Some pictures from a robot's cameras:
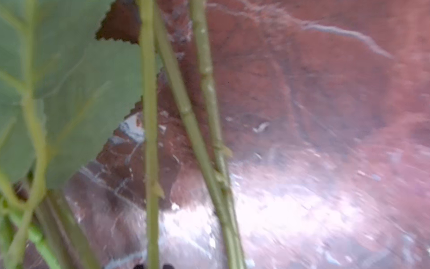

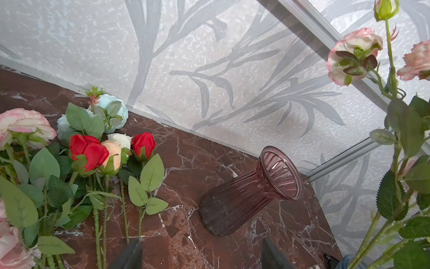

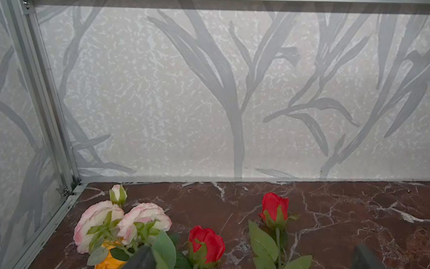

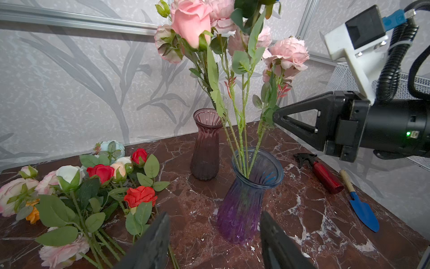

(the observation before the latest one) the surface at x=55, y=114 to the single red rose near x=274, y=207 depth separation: 122 millimeters
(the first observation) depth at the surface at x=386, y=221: 129 millimeters
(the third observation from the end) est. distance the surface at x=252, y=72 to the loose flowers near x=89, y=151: 405 millimeters
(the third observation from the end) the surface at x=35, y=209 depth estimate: 205 millimeters
